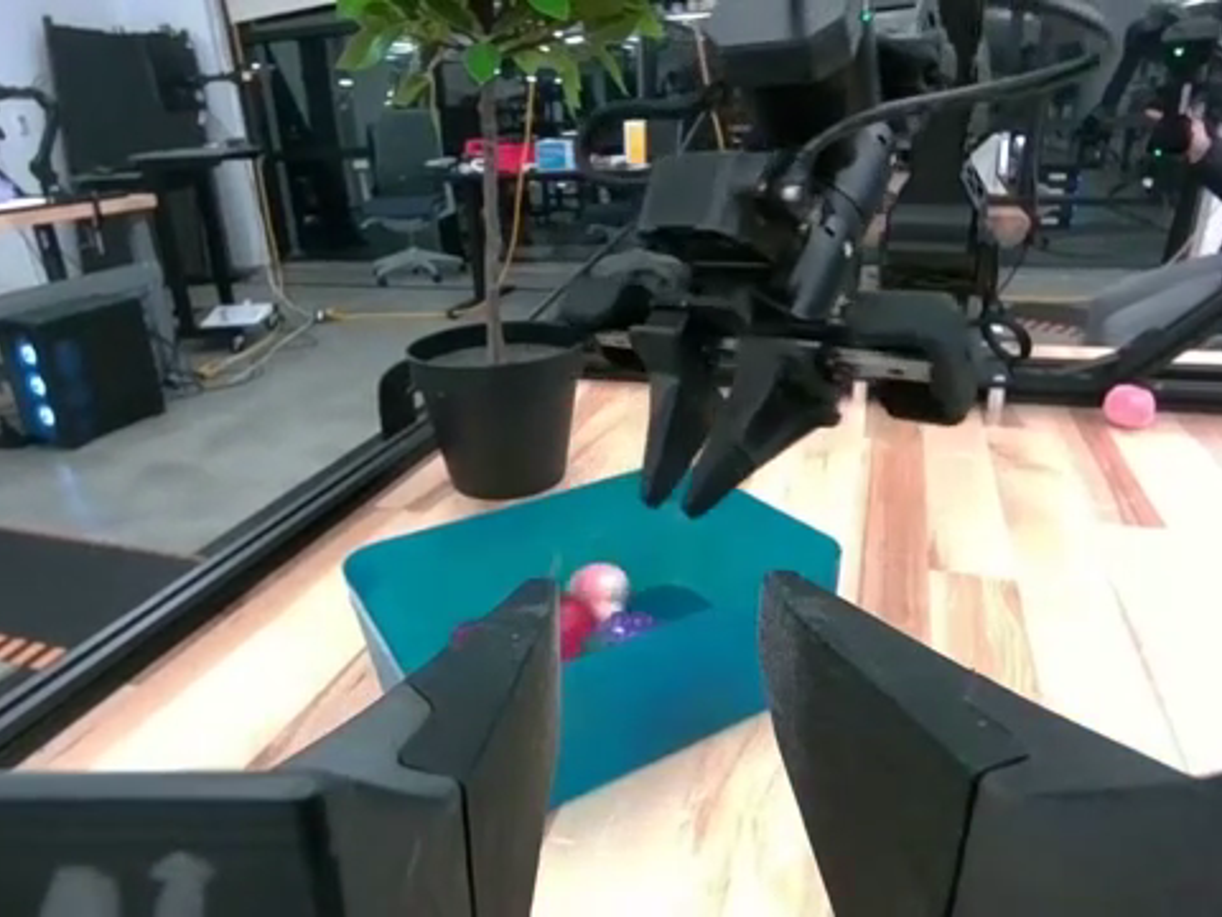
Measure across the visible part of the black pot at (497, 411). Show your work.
Real size ≈ 9.9 cm
Edges: (423, 410), (571, 410)
Apparent size = 571 - 423 = 148 px
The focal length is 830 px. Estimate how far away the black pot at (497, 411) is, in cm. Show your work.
Depth = focal length · real size / apparent size = 830 · 9.9 / 148 = 55.5 cm
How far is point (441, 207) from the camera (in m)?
5.404
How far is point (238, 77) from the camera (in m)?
4.348
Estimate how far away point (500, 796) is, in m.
0.068
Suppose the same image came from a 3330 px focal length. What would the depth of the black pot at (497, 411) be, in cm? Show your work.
Depth = focal length · real size / apparent size = 3330 · 9.9 / 148 = 222.8 cm
